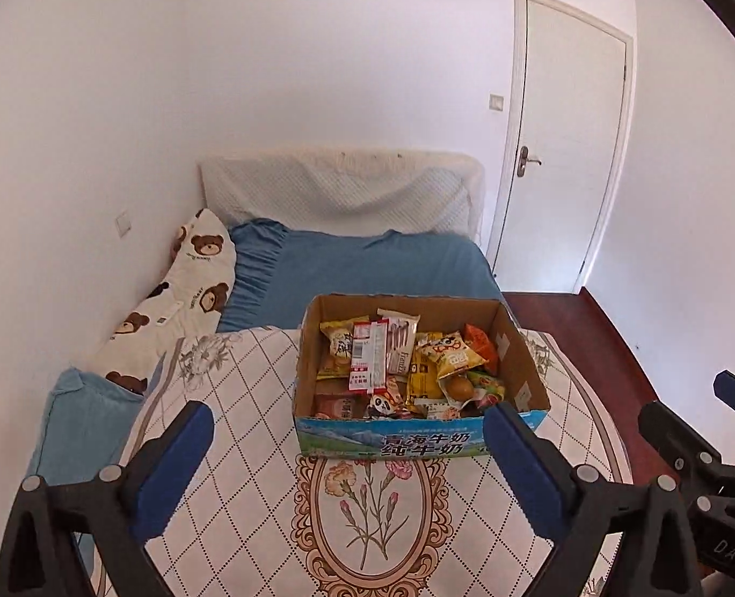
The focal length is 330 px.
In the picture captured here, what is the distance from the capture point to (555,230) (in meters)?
1.845

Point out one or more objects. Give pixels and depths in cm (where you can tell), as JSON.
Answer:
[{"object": "yellow panda bag", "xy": [454, 358], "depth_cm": 45.6}, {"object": "orange pouch", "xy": [480, 342]}, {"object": "bed", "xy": [371, 263], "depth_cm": 146.2}, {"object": "quilted floral cover", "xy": [258, 479], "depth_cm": 38.1}, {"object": "blue cushion", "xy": [75, 419], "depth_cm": 58.4}, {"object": "long red-and-white packet", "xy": [369, 352], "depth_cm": 48.9}]

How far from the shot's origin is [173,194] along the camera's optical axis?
50.52 inches

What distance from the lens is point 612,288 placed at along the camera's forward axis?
178.5 cm

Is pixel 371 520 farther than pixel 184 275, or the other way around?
pixel 184 275

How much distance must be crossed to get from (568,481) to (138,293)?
1.371m

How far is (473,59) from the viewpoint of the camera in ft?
4.168

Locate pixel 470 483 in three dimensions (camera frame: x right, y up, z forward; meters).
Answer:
(0.140, -0.242, 0.374)

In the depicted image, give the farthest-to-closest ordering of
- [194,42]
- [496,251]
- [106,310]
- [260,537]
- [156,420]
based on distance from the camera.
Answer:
[496,251]
[194,42]
[106,310]
[156,420]
[260,537]

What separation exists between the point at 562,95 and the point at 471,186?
2.679 feet

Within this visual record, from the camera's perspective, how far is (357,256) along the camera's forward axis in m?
1.507

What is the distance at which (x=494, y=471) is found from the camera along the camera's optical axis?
1.269ft

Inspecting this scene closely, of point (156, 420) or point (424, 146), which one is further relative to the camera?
point (424, 146)

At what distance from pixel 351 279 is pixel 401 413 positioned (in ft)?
3.148

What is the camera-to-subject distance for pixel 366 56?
127.1 cm

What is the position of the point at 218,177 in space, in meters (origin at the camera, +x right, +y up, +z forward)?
(-0.774, 0.647, 1.537)

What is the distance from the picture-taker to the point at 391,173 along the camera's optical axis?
5.143 feet

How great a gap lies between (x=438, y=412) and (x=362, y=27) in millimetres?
1620
